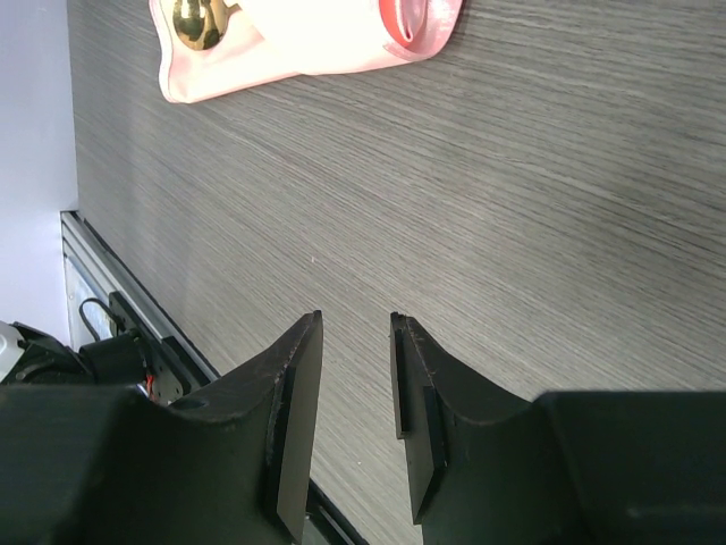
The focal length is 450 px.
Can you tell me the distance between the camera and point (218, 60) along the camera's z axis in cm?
30.5

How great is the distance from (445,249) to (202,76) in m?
0.22

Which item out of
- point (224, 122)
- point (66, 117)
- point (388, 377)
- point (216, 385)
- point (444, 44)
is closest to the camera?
point (216, 385)

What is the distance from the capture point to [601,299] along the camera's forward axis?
0.18 m

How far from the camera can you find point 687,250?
156mm

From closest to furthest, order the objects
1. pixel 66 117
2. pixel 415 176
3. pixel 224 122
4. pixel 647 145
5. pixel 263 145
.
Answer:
pixel 647 145
pixel 415 176
pixel 263 145
pixel 224 122
pixel 66 117

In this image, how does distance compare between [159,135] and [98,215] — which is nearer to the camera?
[159,135]

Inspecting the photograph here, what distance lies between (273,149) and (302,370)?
229 mm

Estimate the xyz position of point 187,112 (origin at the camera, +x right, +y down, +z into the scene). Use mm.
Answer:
(-148, -133, 369)

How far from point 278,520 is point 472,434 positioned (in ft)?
0.17

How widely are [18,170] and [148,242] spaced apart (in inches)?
11.96

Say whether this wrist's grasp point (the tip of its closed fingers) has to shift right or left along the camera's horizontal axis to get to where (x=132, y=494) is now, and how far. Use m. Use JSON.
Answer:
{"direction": "left", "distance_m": 0.017}

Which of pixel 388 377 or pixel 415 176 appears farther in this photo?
pixel 388 377

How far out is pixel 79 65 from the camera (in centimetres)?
51.1

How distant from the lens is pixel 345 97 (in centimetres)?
24.9

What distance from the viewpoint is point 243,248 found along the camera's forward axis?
35.1 centimetres

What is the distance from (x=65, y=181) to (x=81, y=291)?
0.553ft

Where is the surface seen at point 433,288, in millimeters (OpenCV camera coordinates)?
(36, 9, 234)

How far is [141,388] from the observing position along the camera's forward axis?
0.52 m

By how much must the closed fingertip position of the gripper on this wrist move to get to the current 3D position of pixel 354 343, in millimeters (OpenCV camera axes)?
(-4, 28, 135)

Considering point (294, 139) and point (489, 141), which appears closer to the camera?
point (489, 141)

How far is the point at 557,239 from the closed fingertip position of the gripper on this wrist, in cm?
9.7

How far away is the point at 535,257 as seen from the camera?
0.19 m

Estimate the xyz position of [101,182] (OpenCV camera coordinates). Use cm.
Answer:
(-32.3, -11.0, 54.0)

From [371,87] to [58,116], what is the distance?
1.909 feet

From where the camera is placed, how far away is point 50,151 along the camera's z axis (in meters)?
0.63

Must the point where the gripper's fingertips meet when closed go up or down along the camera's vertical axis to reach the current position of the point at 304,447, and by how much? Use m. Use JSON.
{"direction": "down", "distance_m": 0.026}
